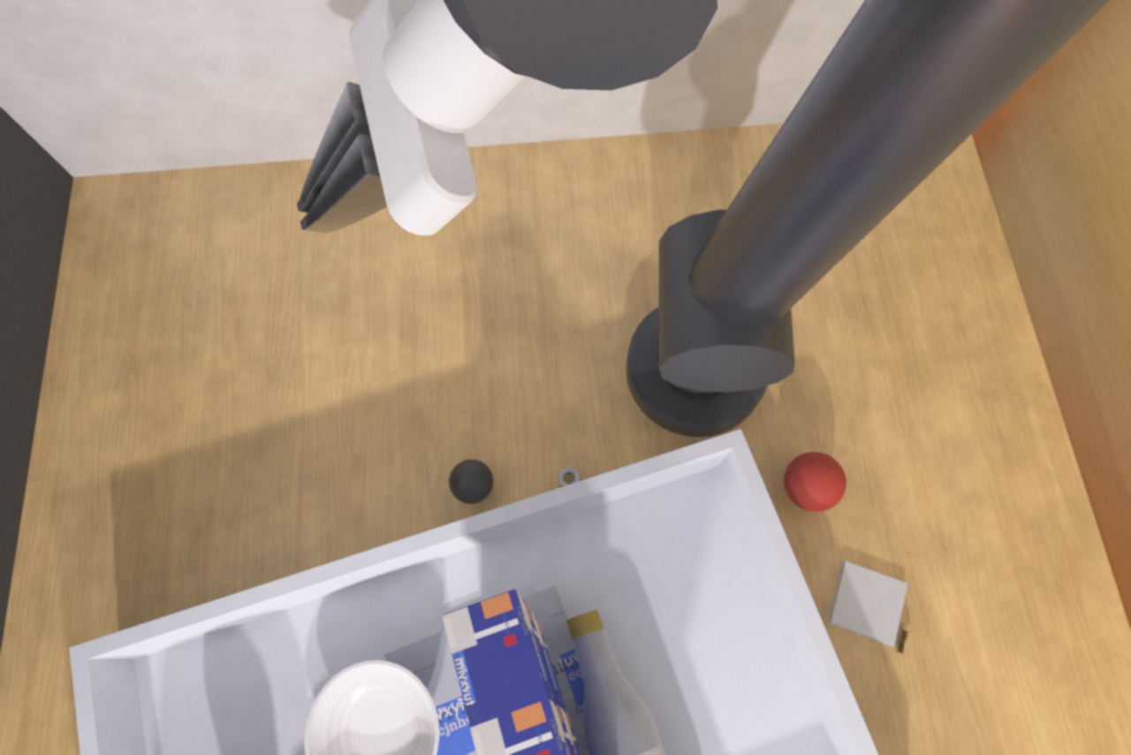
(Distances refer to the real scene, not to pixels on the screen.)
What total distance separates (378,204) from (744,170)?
521mm

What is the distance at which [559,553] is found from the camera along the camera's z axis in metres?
0.733

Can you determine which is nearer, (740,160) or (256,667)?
(256,667)

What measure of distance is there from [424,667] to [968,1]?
628 millimetres

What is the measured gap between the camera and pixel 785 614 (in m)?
0.689

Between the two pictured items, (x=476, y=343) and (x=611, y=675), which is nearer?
(x=611, y=675)

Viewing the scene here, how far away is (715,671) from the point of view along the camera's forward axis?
2.285 ft

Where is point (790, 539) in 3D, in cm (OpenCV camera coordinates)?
(21.6, 15.6, 73.9)

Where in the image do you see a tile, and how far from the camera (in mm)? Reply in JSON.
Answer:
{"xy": [868, 603], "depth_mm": 711}

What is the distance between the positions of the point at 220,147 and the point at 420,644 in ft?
1.902

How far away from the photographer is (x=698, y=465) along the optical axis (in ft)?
2.369

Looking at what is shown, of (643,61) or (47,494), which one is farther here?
(47,494)

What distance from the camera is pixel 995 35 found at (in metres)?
0.311

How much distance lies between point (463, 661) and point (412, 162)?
34.3 cm

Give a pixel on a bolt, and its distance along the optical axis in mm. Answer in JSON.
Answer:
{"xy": [903, 637], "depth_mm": 702}

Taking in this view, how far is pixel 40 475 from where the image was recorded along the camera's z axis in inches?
30.07

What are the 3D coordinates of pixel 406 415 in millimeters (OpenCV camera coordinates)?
(-161, 38, 783)

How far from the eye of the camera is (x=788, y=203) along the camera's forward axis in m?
0.453

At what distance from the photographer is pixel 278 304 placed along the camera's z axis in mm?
826
